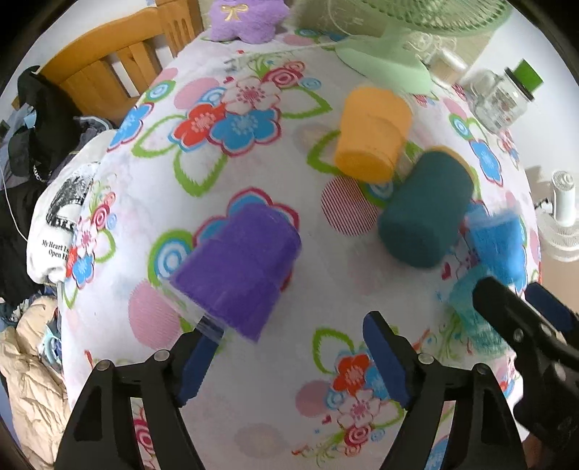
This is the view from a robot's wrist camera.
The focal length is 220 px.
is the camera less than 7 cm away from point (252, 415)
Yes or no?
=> No
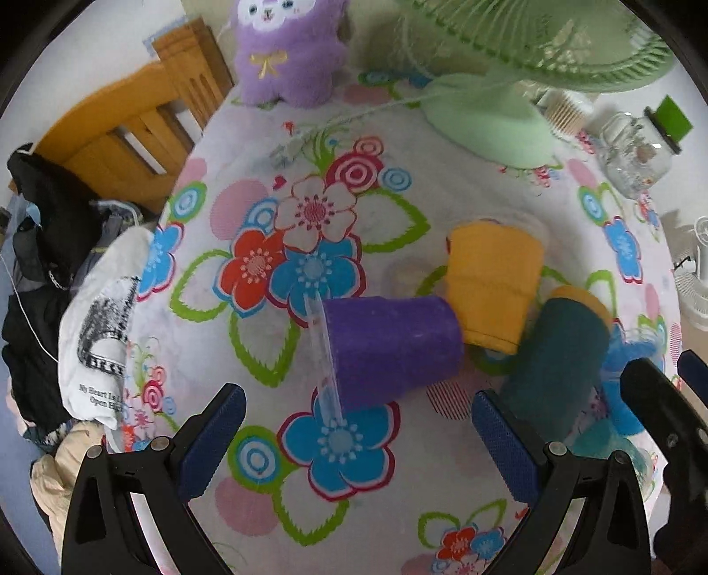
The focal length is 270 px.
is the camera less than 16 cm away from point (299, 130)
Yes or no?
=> No
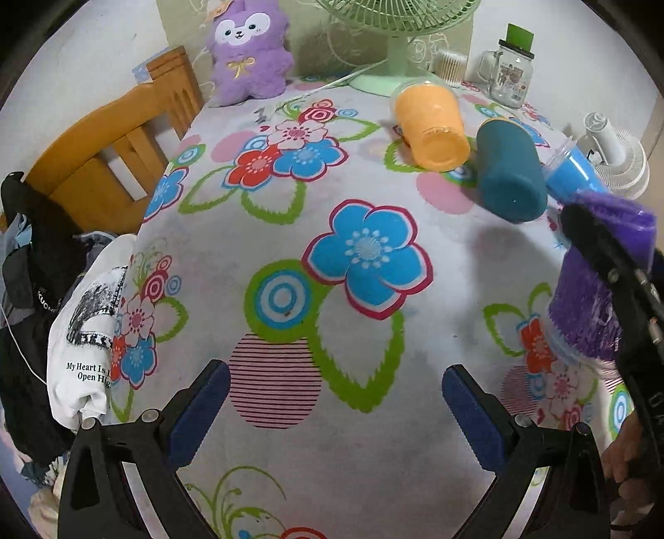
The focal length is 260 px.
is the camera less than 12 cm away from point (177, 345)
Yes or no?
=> No
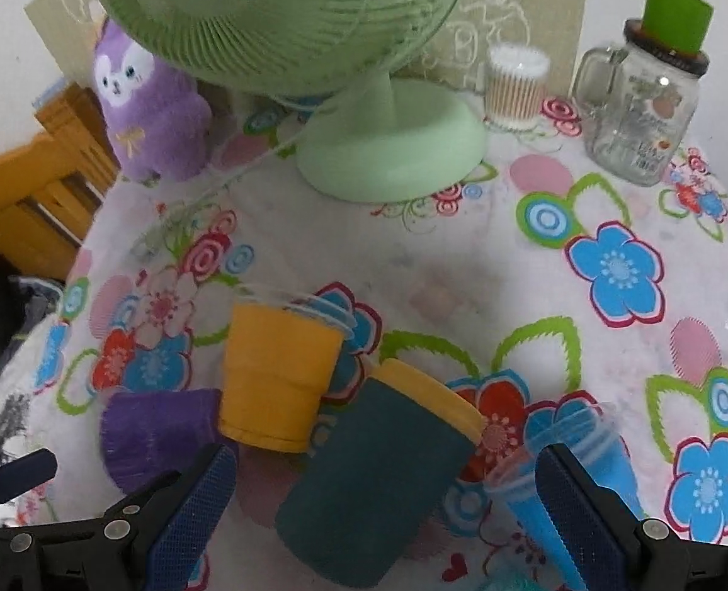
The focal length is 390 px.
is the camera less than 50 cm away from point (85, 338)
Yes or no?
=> Yes
